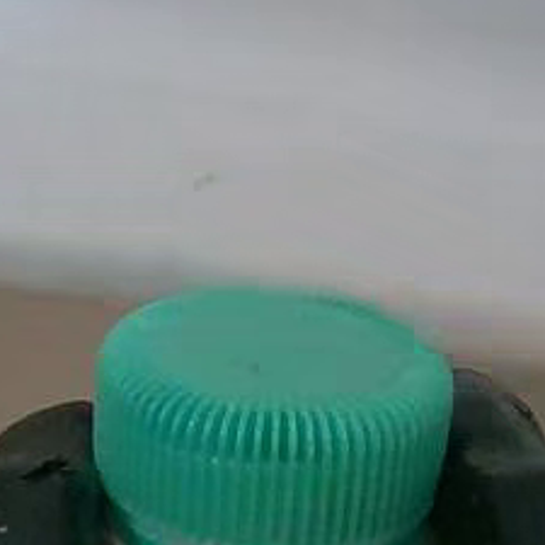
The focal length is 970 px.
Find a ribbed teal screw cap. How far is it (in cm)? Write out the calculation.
Pixel: (270, 422)
Edges: (95, 448), (444, 448)
Apparent size = 444 - 95 = 349 px
True size: about 2.8 cm
Distance = focal length * true size / apparent size = 970 * 2.8 / 349 = 7.8 cm
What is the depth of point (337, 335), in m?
0.084
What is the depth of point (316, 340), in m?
0.083
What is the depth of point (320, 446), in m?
0.070
